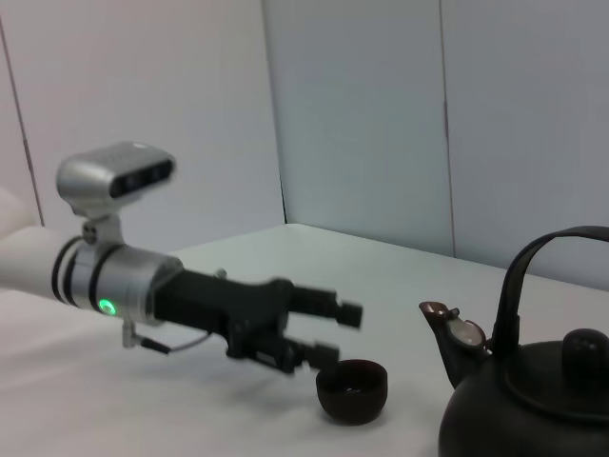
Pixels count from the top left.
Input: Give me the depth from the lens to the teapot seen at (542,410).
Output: It's about 23.0 cm away.
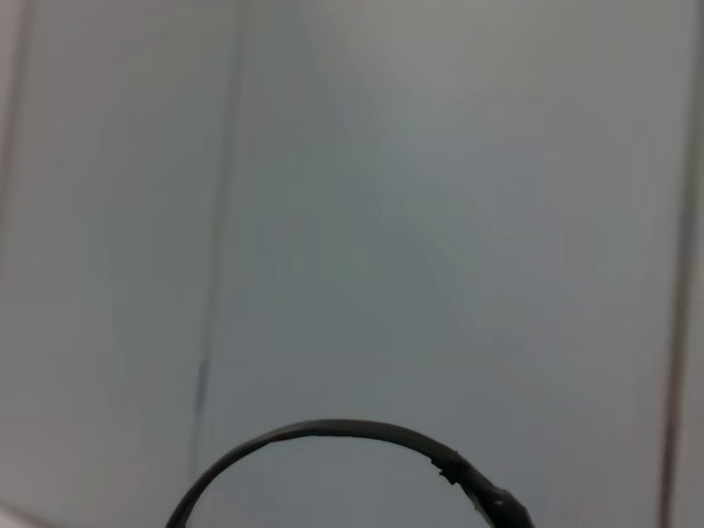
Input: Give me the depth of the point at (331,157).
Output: It's about 52.9 cm away.
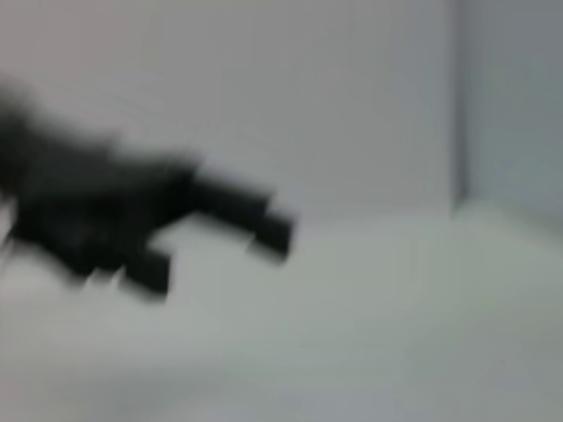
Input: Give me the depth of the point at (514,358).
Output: It's about 59.1 cm away.
